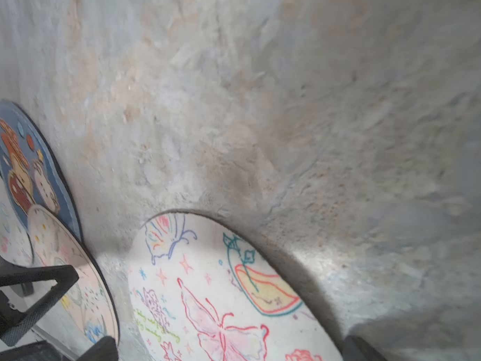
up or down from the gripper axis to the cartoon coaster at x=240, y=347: down
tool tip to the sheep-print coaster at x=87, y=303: 246mm
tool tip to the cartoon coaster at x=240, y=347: 49mm
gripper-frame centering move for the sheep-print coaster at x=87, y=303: 167mm to the left, 123mm down
